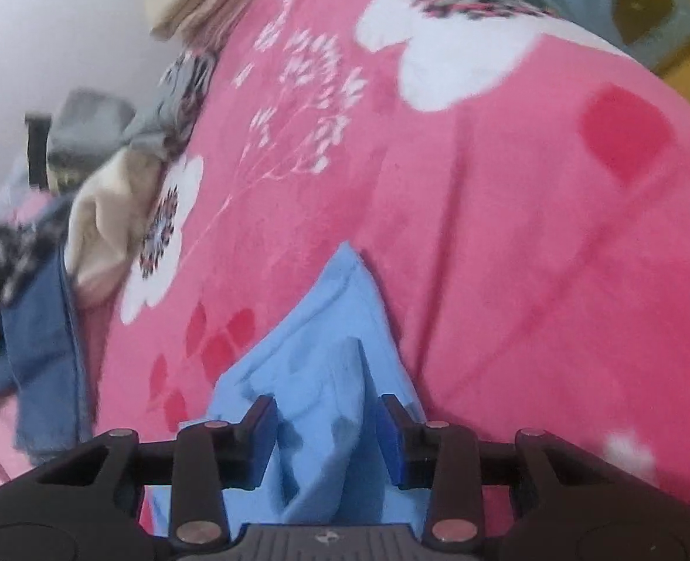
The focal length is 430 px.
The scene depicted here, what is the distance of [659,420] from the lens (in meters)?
0.10

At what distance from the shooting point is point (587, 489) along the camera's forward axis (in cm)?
6.2

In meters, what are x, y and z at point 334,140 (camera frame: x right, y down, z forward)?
(-0.006, -0.091, 0.274)

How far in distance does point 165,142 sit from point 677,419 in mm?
621

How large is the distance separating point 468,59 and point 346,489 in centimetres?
21.4

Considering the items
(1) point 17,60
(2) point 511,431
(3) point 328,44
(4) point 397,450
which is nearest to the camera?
(4) point 397,450

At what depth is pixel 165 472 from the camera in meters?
0.08

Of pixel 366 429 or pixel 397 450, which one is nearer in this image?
pixel 397 450

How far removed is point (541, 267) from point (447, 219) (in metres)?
0.05

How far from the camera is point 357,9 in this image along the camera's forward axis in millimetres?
316

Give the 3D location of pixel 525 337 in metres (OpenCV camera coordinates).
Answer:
(0.064, 0.019, 0.145)

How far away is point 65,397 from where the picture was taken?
0.53m

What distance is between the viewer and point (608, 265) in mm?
128

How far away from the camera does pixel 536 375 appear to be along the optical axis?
137 mm

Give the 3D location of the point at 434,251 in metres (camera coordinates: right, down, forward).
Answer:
(0.039, -0.013, 0.187)

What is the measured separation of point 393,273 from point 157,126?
1.694ft

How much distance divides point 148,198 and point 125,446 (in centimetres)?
60.7

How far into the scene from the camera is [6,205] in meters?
0.72

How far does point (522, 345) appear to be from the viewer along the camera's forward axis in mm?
145

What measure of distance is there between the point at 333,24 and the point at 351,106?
4.97 inches

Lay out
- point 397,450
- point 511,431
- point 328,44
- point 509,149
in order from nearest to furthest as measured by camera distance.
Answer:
point 397,450 → point 511,431 → point 509,149 → point 328,44

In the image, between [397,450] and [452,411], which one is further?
[452,411]

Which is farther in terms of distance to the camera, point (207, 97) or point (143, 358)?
point (207, 97)
